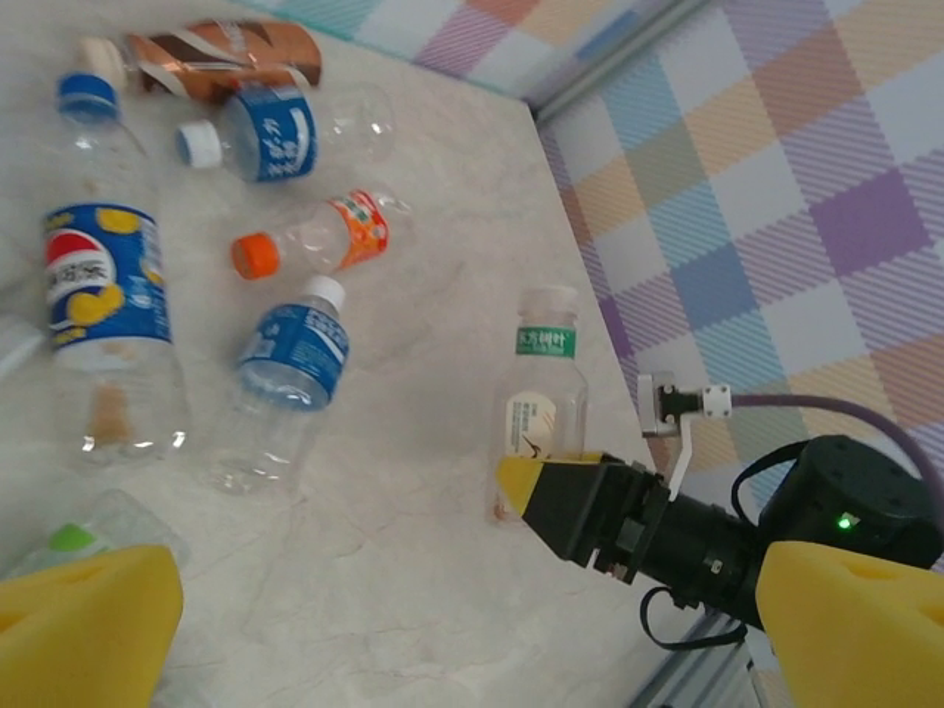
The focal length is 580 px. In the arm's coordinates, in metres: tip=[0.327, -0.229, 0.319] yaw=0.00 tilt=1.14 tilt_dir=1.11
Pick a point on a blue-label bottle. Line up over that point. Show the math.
Blue-label bottle: pixel (292, 360)
Going straight down, the gripper lands at: (54, 640)
Error right in the image ≈ 0.070 m
Error up in the image ≈ 0.153 m
Image right, in the arm's axes = (cos(yaw), sin(yaw)) = (cos(0.00), sin(0.00)) = (1.000, 0.000)
Image up, in the arm's axes = (-sin(yaw), cos(yaw)) = (0.000, 1.000)
Move = error right × image right + error up × image up = 0.070 × (1.000, 0.000) + 0.153 × (0.000, 1.000) = (0.070, 0.153) m
Goal = tip + move = (0.327, -0.229) + (0.070, 0.153) = (0.397, -0.076) m
Distance to move = √(0.070² + 0.153²) = 0.168 m
Already lined up (within 0.02 m)? 0.168 ≥ 0.02, so no
